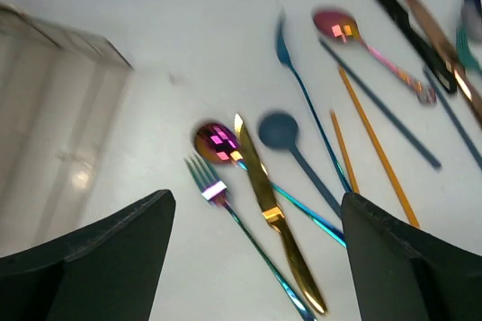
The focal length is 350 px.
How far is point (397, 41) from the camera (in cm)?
38.1
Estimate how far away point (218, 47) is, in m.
0.375
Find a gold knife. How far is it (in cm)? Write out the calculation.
Pixel: (272, 211)
Edges: (234, 126), (318, 312)
Span in pixels = sqrt((318 - 234)^2 + (312 - 126)^2) = 204 px
Real span ≈ 20.5 cm
Distance = focal length * real span / span in pixels = 350 * 20.5 / 204 = 35.2 cm
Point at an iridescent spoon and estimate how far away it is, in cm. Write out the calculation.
Pixel: (334, 22)
Edges: (316, 10), (435, 93)
Span in pixels = sqrt((435 - 316)^2 + (93 - 10)^2) = 145 px
Real span ≈ 15.5 cm
Distance = focal length * real span / span in pixels = 350 * 15.5 / 145 = 37.4 cm
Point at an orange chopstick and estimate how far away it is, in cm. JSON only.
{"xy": [386, 164], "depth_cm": 36.4}
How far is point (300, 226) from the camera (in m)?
0.357
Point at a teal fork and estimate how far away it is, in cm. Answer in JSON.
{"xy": [468, 58], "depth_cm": 37.7}
